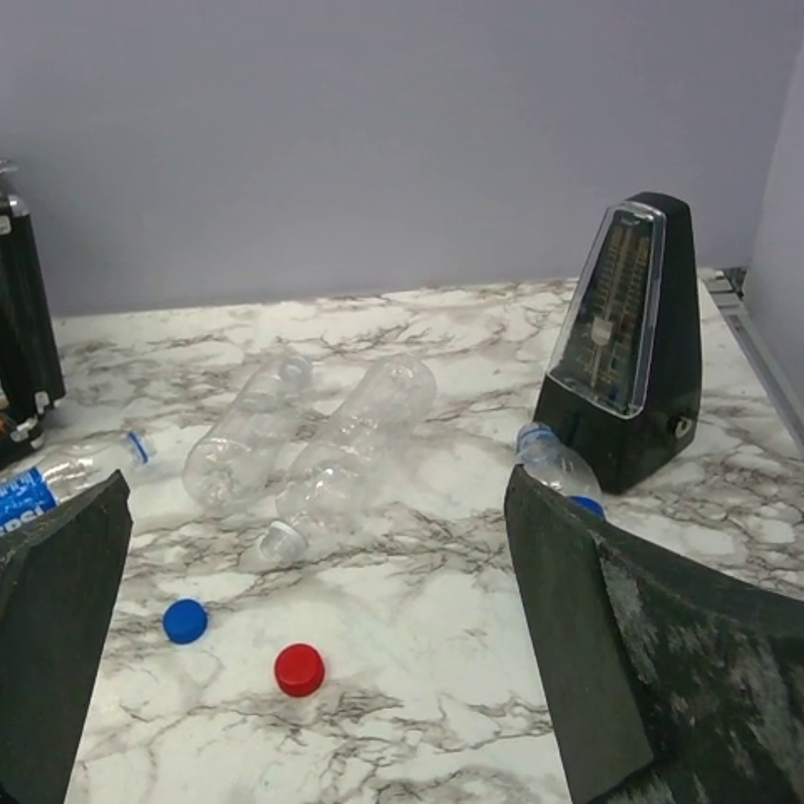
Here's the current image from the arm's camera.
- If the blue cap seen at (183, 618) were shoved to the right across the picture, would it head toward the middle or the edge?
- The middle
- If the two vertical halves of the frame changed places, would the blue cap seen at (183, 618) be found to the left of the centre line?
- No
